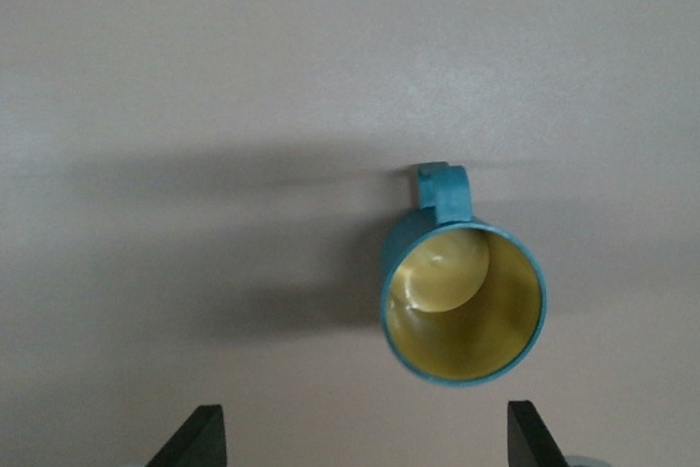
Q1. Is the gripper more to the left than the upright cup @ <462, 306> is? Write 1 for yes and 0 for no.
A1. 1

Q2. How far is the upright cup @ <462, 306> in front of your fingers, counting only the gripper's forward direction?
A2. The axial distance from the jaws to the upright cup @ <462, 306> is 15.6cm.

